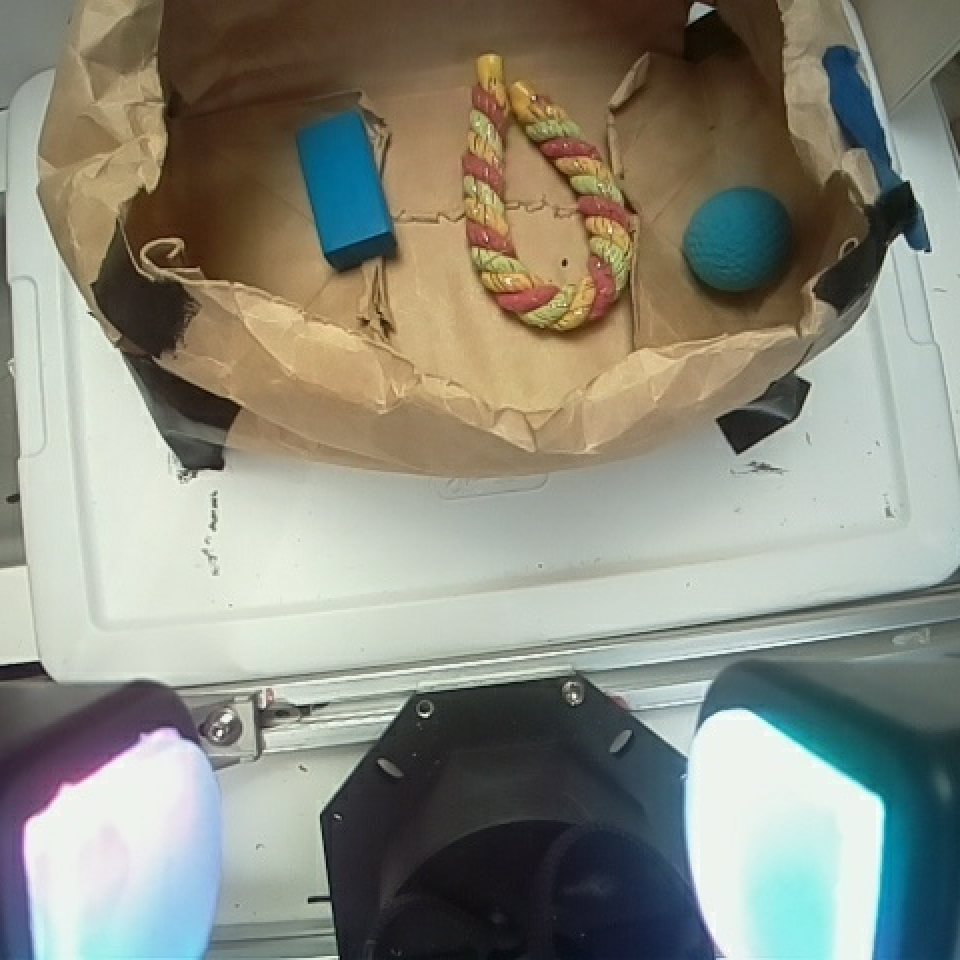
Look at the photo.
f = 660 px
the flat bright-blue rectangular block at (x=345, y=187) breadth (cm) = 3.0
nearest pick (the crumpled brown paper basket at (x=421, y=391), the flat bright-blue rectangular block at (x=345, y=187)) = crumpled brown paper basket
